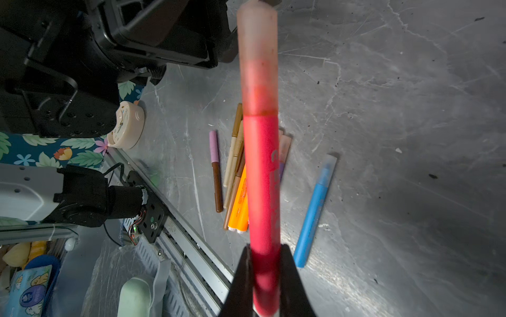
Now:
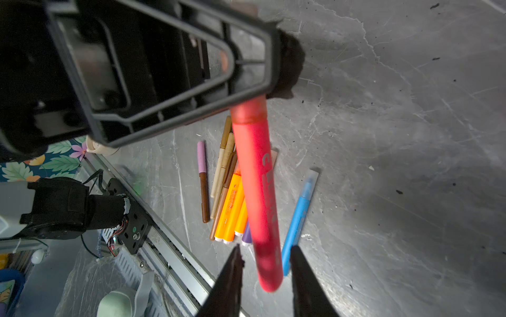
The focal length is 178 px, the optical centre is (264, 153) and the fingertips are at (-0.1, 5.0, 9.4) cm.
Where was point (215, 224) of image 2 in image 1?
[229, 214]
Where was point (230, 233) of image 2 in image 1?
[244, 223]
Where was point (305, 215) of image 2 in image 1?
[322, 204]
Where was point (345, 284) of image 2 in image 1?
[369, 278]
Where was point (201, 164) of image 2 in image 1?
[213, 153]
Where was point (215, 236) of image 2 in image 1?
[229, 225]
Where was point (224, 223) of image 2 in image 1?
[237, 212]
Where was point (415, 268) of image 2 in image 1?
[454, 262]
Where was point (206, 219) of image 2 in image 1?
[219, 209]
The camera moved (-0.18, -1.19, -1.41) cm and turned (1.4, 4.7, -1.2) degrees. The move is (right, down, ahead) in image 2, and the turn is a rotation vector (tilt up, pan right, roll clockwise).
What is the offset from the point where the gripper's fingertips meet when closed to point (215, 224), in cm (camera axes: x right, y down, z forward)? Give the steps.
Match in image 1: (229, 214)
Lens distortion: small
With the camera's turn undone = (229, 214) rotated by (-1.4, -4.7, 1.2) degrees = (212, 219)
Shift in y = 219 - 224 = -5 px, too small to triangulate
Depth ≈ 27.9 cm
Right of the camera ≈ -7.7 cm
Down from the camera ≈ 10.5 cm
From the fingertips = (right, down, depth) - fingertips = (-7.7, 10.5, 27.9) - (-0.1, 5.0, 9.4) = (-7.6, 5.5, 18.5) cm
Would closing now pinch that exact spot? no
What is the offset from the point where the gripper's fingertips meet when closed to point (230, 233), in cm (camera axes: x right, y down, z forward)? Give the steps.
Match in image 1: (244, 223)
Lens distortion: small
With the camera's turn undone = (244, 223) rotated by (-1.4, -4.7, 1.2) degrees = (227, 228)
Shift in y = 228 - 233 = -5 px, too small to triangulate
Depth ≈ 26.2 cm
Right of the camera ≈ -5.0 cm
Down from the camera ≈ 11.1 cm
From the fingertips = (right, down, depth) - fingertips = (-5.0, 11.1, 26.2) - (-0.1, 5.0, 9.4) = (-4.9, 6.1, 16.8) cm
Would closing now pinch that exact spot? no
